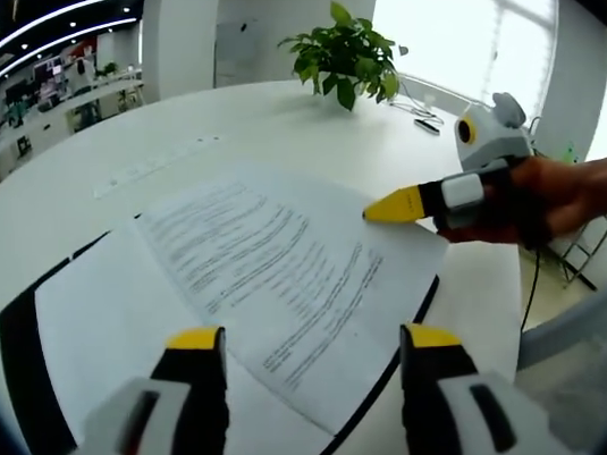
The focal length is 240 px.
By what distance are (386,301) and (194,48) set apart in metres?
2.952

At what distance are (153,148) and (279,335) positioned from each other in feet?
1.482

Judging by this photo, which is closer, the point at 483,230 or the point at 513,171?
the point at 513,171

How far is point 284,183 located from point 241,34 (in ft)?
10.816

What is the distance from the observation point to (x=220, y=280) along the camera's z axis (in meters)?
0.198

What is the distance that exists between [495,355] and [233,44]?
12.148ft

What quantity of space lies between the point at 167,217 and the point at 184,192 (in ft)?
0.174

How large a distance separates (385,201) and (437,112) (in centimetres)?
145.3

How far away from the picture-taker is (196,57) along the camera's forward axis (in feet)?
6.547

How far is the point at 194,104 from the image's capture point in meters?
0.674

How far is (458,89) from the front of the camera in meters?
1.558

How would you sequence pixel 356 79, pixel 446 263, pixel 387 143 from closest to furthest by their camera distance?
pixel 446 263
pixel 387 143
pixel 356 79

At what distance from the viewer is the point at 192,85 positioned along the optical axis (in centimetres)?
218.8

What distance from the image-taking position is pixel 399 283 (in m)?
0.212

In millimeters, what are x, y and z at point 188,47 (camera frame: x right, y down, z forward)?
(-1284, -1948, 1834)

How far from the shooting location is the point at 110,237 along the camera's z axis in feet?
0.708

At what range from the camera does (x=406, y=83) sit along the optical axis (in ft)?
5.877

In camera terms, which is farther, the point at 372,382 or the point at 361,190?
the point at 361,190

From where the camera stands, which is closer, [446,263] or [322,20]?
[446,263]

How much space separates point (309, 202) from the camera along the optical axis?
0.301 meters

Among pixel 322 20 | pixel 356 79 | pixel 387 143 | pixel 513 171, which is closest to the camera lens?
pixel 513 171

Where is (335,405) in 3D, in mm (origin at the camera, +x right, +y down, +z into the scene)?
(20, 122, 129)

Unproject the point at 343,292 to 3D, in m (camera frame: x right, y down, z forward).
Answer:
(0.034, 0.057, 0.202)
